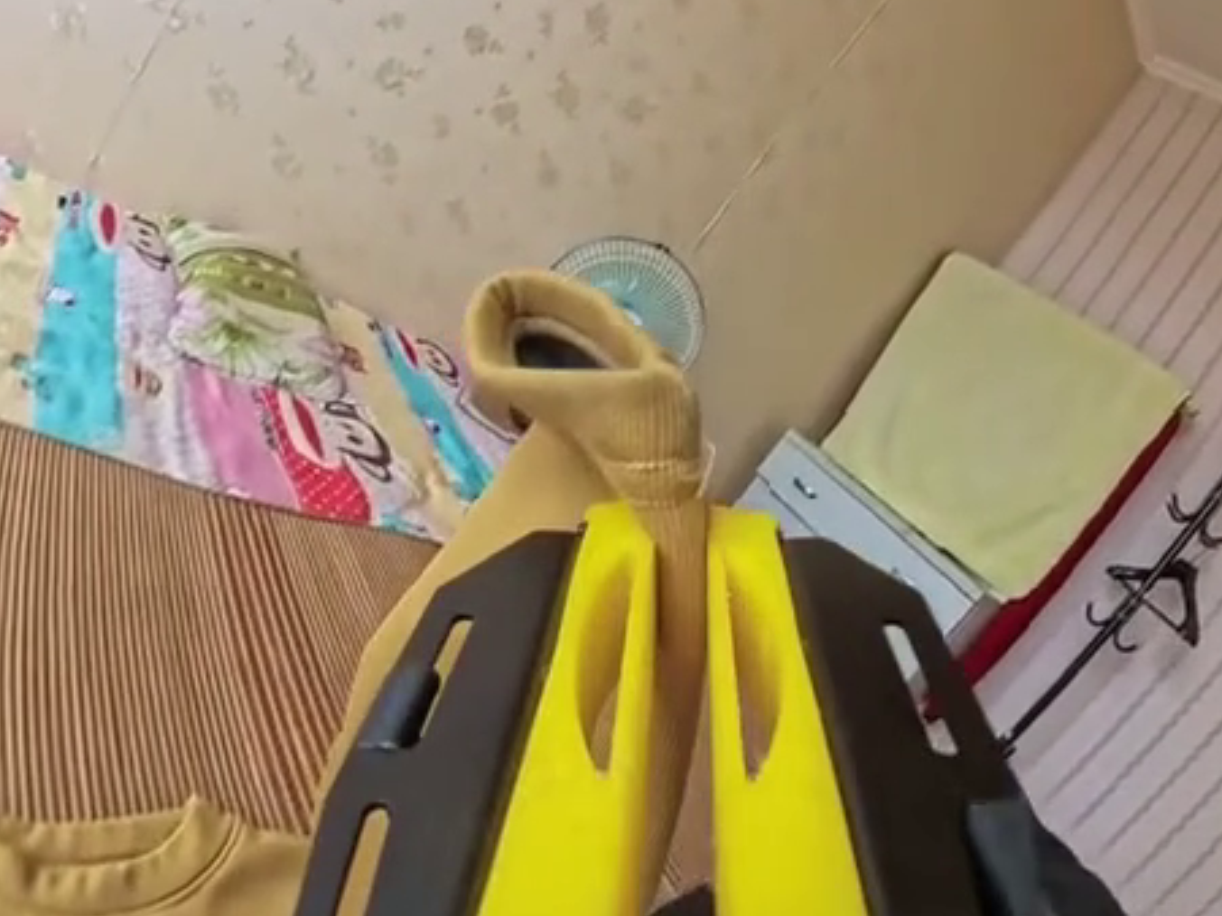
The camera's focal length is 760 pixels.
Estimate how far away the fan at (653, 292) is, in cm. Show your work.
True size: about 45.5 cm
Edge pixels: (589, 242), (704, 333)
Size in the image = sqrt((704 - 589)^2 + (333 - 242)^2) = 147 px
Distance = focal length * true size / size in the image = 760 * 45.5 / 147 = 235.2 cm
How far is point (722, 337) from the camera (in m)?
3.110
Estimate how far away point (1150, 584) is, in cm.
304.5
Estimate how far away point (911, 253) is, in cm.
346.6
